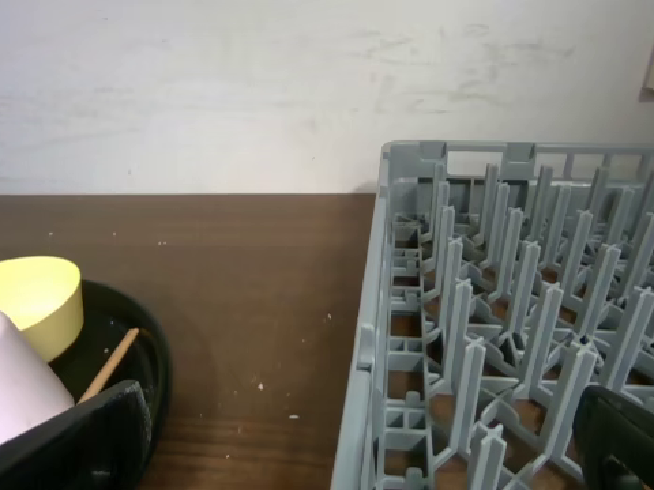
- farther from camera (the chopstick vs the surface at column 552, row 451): the chopstick
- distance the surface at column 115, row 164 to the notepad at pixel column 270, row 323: notepad not visible
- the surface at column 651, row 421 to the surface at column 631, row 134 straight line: 0.606 m
